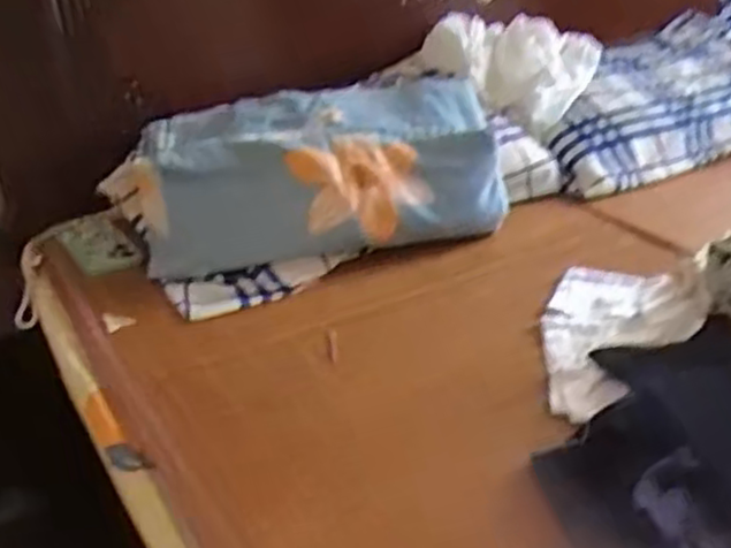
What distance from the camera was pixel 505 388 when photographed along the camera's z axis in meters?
0.869

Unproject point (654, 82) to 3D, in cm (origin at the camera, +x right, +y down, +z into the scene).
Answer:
(49.4, -32.8, 142.1)

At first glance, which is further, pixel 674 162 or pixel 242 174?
pixel 674 162

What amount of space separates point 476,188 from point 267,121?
295mm

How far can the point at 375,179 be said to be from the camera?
1083 millimetres

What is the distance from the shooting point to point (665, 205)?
4.114 ft

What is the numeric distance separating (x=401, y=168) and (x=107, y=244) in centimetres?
40.6

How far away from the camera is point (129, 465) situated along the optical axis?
782 mm

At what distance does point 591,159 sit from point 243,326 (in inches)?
24.79

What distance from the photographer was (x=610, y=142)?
1.308 metres

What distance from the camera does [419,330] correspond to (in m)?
0.965

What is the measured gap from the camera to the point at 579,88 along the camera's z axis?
137.0cm

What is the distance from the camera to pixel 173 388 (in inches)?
35.98

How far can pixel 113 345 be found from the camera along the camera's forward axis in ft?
3.099

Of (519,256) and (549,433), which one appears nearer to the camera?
(549,433)

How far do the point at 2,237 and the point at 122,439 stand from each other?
672 millimetres

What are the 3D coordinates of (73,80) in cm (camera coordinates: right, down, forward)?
(-43.8, -29.1, 125.2)

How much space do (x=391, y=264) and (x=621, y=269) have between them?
11.89 inches

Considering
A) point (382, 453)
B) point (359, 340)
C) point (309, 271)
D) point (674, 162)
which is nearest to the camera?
point (382, 453)

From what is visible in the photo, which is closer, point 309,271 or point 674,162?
point 309,271

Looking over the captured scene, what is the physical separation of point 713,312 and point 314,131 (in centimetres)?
54.7

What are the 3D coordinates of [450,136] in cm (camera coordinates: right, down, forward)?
(11.5, -18.6, 112.6)

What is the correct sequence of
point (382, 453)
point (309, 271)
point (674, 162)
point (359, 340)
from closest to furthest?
point (382, 453) → point (359, 340) → point (309, 271) → point (674, 162)
